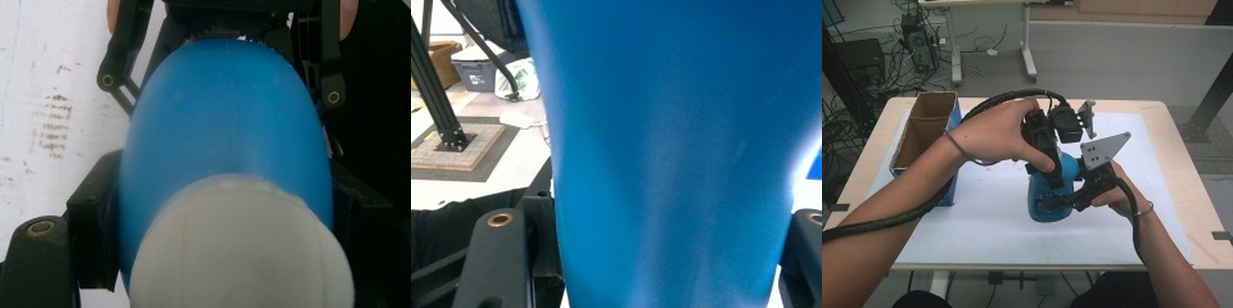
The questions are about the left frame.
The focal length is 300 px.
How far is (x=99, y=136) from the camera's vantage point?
1.098ft

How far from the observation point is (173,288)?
0.054 meters

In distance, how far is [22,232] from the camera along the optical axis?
6.7 centimetres

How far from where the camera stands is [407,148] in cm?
39.8

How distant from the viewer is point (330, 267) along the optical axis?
0.057 meters

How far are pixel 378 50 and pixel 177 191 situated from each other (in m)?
0.466

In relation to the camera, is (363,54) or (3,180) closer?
(3,180)

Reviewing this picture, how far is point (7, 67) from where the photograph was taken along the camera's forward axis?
12.72 inches

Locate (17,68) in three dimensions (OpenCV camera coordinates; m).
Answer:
(-0.214, -0.098, 0.324)

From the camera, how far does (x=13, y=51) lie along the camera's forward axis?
12.69 inches

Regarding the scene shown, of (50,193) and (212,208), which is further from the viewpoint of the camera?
(50,193)

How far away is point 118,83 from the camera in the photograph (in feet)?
0.426

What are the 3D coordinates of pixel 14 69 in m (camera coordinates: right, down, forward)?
(-0.217, -0.096, 0.324)

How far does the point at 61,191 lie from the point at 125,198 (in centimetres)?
29.9

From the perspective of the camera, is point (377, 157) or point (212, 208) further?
point (377, 157)

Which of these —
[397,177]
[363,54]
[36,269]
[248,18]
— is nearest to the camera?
[36,269]

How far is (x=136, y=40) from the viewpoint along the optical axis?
12.9 centimetres

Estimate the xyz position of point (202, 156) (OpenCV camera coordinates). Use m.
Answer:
(-0.001, 0.001, 0.067)

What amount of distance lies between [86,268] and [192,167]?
3.9 cm

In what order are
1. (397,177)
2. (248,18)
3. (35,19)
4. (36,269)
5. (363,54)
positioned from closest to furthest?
(36,269), (248,18), (35,19), (397,177), (363,54)

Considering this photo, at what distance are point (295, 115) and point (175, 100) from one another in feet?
0.095

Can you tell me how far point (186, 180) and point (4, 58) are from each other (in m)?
0.358

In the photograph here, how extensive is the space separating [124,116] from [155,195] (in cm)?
28.2
